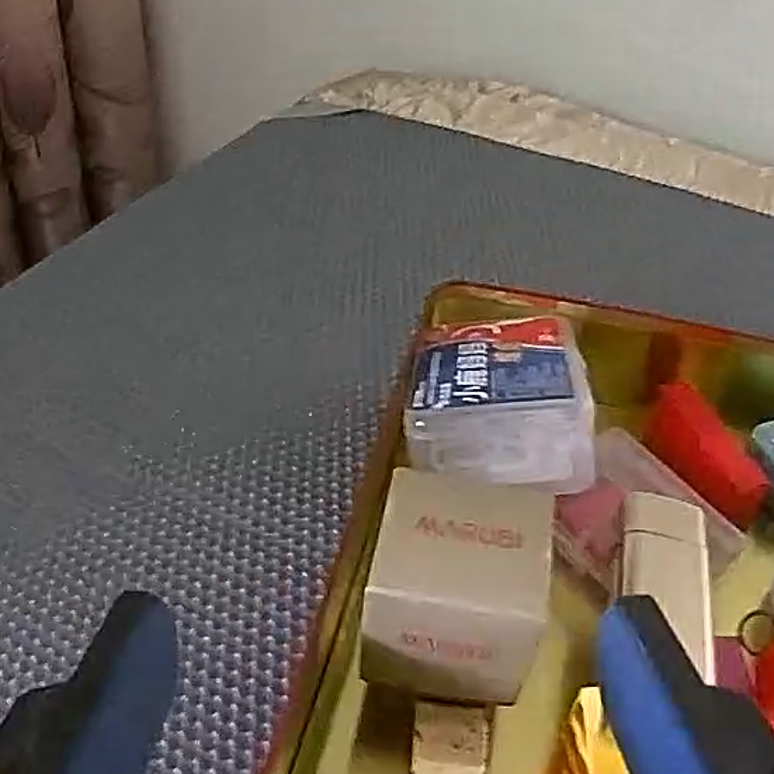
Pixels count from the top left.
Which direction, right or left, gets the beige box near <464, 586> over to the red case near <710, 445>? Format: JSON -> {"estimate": "right"}
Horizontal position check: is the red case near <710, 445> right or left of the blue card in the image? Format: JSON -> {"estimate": "right"}
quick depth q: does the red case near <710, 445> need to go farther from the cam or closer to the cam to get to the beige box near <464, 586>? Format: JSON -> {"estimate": "closer"}
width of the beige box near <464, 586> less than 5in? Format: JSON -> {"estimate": true}
